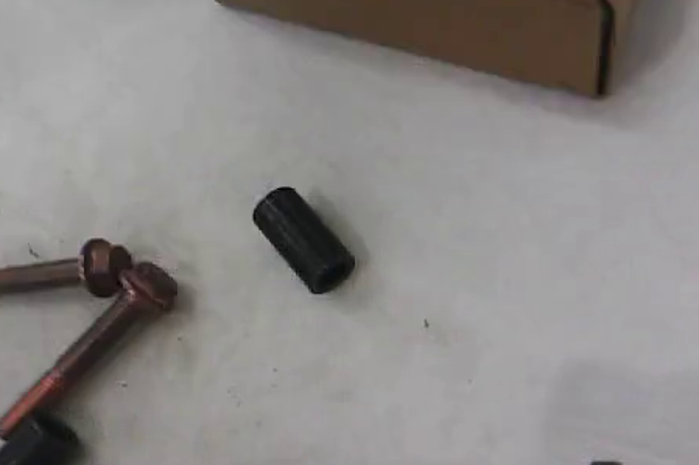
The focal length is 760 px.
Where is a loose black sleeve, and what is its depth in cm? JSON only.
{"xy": [304, 241], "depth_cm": 24.4}
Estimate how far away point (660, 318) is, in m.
0.23
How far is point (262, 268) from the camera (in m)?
0.26
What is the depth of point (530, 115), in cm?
25.6
